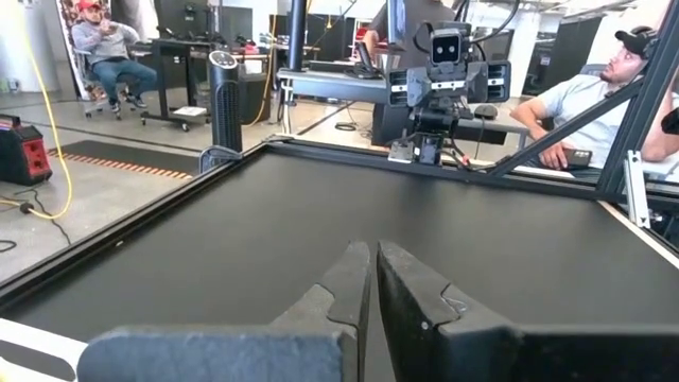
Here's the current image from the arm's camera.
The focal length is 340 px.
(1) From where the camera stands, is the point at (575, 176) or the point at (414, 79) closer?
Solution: point at (414, 79)
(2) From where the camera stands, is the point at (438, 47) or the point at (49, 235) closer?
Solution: point at (438, 47)
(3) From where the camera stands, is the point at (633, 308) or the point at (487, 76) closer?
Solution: point at (633, 308)
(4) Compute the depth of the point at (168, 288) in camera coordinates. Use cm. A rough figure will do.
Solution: 34
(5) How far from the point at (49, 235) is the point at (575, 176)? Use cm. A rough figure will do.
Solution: 250
